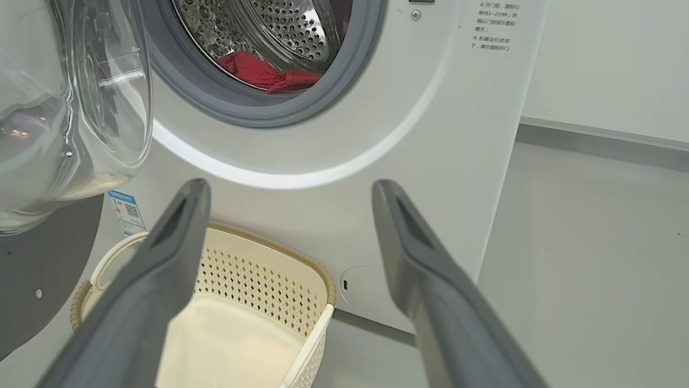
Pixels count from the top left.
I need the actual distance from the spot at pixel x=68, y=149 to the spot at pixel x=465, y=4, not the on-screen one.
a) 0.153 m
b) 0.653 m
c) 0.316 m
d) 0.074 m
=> c) 0.316 m
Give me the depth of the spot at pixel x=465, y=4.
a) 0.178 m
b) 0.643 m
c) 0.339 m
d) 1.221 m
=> c) 0.339 m
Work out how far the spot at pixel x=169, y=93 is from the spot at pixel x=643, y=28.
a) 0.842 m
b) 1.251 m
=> a) 0.842 m
